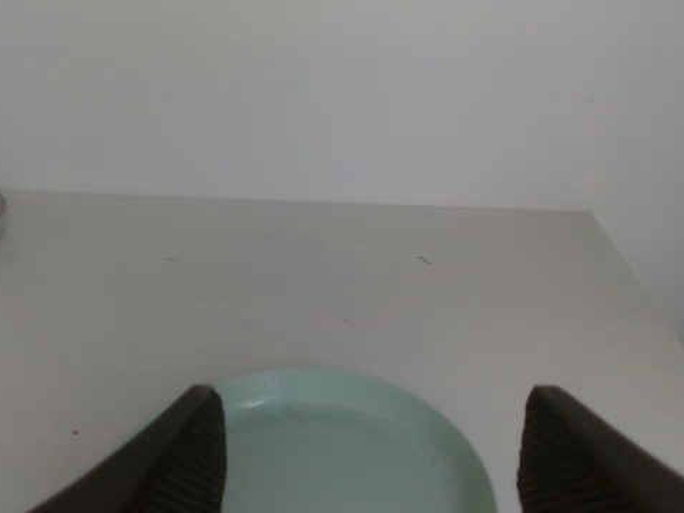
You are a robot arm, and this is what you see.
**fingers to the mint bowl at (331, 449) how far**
0.231 metres

